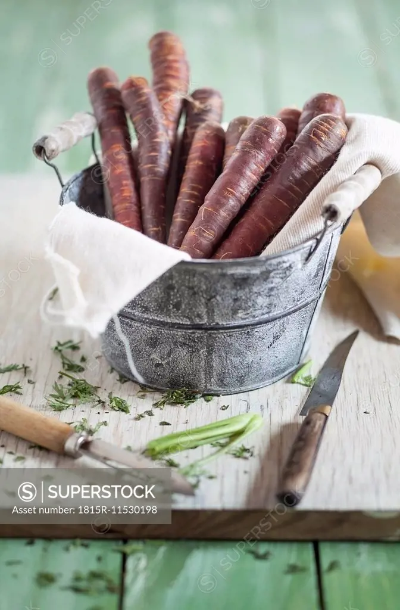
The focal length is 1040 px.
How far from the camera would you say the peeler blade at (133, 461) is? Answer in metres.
0.724 m or so.
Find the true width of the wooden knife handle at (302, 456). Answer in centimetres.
About 1.8 cm.
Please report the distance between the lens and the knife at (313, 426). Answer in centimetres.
Roughly 75.3 cm.
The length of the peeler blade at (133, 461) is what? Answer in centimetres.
My estimate is 8.3 cm.
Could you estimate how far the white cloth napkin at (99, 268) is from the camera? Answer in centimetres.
The white cloth napkin at (99, 268) sits about 72.6 cm away.
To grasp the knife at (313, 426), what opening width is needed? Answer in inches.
It measures about 0.7 in.
